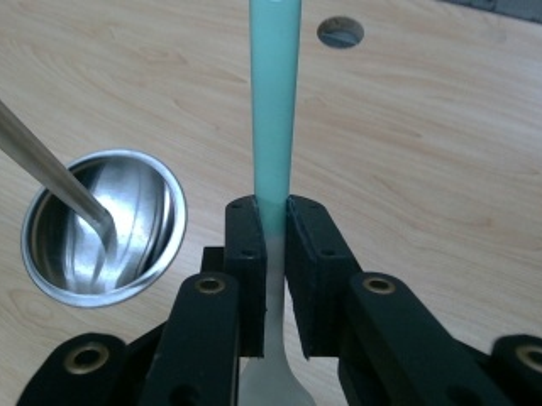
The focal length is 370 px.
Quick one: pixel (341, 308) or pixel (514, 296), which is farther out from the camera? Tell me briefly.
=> Pixel (514, 296), by depth.
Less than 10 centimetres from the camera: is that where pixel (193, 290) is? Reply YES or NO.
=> YES
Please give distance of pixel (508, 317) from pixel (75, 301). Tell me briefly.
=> About 32.9 centimetres.
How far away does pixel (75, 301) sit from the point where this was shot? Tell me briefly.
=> It's roughly 28.1 centimetres from the lens.
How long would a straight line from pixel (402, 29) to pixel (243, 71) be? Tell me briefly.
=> Just about 17.8 centimetres.
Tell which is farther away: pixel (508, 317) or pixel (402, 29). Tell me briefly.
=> Pixel (402, 29), by depth.
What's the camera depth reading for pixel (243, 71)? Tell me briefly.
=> The depth is 38.4 centimetres.
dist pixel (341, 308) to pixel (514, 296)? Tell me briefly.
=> Best guess: 27.1 centimetres.
